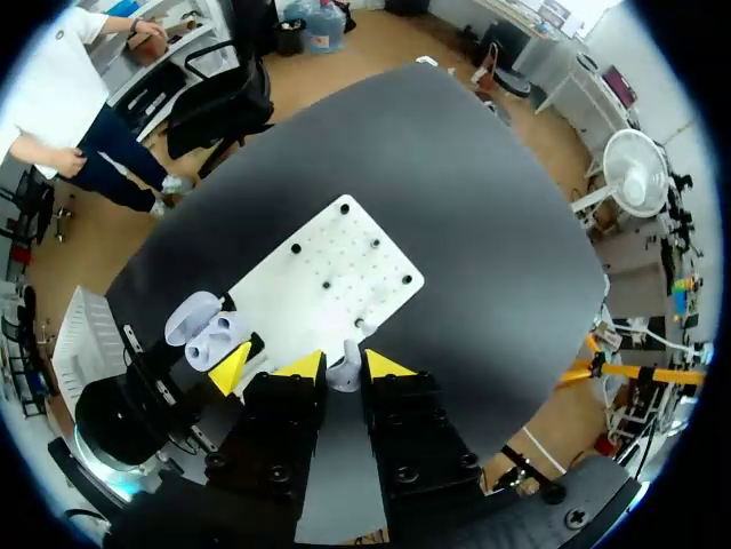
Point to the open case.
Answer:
(206,332)

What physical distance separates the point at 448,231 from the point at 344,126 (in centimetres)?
23.0

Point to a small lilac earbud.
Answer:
(343, 373)

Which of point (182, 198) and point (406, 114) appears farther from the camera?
point (182, 198)

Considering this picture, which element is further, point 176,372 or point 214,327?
point 176,372

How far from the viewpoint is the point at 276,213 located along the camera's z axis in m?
0.32

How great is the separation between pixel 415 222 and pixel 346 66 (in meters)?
1.63

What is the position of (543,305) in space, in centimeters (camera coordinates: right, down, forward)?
(31.8, 6.5, 30.8)

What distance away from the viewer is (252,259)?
308 mm

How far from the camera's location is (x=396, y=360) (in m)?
0.29

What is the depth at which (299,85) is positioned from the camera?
1.22m

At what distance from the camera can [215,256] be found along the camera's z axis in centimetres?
30.8

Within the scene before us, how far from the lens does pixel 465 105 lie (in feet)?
1.19

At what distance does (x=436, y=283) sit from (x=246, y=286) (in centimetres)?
25.2

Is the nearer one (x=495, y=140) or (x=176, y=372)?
(x=176, y=372)

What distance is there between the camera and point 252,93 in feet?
2.38

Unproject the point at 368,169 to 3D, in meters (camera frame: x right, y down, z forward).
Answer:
(0.023, -0.140, 0.330)

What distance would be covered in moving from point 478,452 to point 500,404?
3.70 inches

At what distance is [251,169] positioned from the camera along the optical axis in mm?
328
